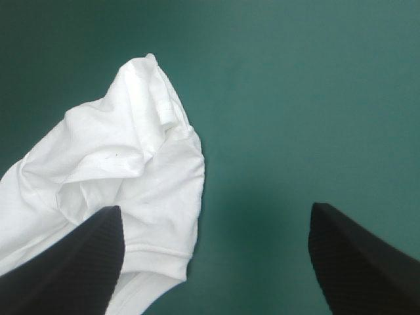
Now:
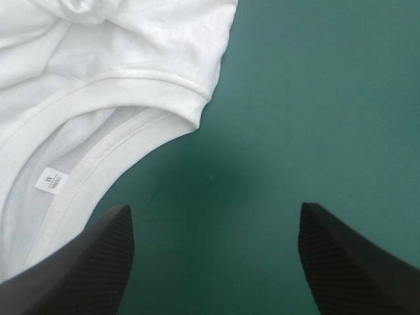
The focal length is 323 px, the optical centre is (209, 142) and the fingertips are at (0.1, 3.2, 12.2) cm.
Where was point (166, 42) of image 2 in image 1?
[151, 219]
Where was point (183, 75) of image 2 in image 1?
[165, 246]
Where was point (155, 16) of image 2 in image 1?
[142, 201]
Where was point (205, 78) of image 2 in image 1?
[183, 244]
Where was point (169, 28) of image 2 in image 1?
[154, 207]
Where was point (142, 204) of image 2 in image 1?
out of view
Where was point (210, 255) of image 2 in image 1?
out of view
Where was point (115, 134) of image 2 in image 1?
[124, 292]
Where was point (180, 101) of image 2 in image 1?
[166, 265]
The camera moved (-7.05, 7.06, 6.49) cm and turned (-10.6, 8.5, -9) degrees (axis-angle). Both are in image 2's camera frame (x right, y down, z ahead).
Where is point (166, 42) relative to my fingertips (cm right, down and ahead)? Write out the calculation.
Same point in image 1: (151, 219)
Lens distortion: small
With the camera's turn undone = (151, 219) rotated by (10.6, -8.5, 9) degrees = (95, 146)
Shift in y = 146 − 42 = 104 px
Pixels from centre = 146 − 142 = 4 px
Depth = (focal length × move down − pixels from centre × move ahead) ÷ shift = (323 × 7.06 − 4 × 6.49) ÷ 104 = (2280.38 − 25.96) ÷ 104 = 2254.42 ÷ 104 = 21.7 cm
Right of the camera = (x − centre x) × depth ÷ focal length = (166 − 209) × 21.7 ÷ 323 = -2.9 cm
Down from the camera = (y − centre y) × depth ÷ focal length = (42 − 142) × 21.7 ÷ 323 = -6.7 cm
Offset = (right, down, depth) − fingertips = (-2.9, -6.7, 21.7) − (0.1, 3.2, 12.2) = (-3.0, -9.9, 9.5) cm
Between the fingers? no
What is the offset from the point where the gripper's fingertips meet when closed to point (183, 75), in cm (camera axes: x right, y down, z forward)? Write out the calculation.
Same point in image 1: (165, 246)
Lens distortion: small
With the camera's turn undone = (165, 246) rotated by (10.6, -8.5, 9) degrees = (106, 174)
Shift in y = 174 − 75 = 99 px
Pixels from centre = 174 − 142 = 32 px
Depth = (focal length × move down − pixels from centre × move ahead) ÷ shift = (323 × 7.06 − 32 × 6.49) ÷ 99 = (2280.38 − 207.68) ÷ 99 = 2072.7 ÷ 99 = 20.9 cm
Right of the camera = (x − centre x) × depth ÷ focal length = (183 − 209) × 20.9 ÷ 323 = -1.7 cm
Down from the camera = (y − centre y) × depth ÷ focal length = (75 − 142) × 20.9 ÷ 323 = -4.3 cm
Offset = (right, down, depth) − fingertips = (-1.7, -4.3, 20.9) − (0.1, 3.2, 12.2) = (-1.8, -7.5, 8.7) cm
Between the fingers? no
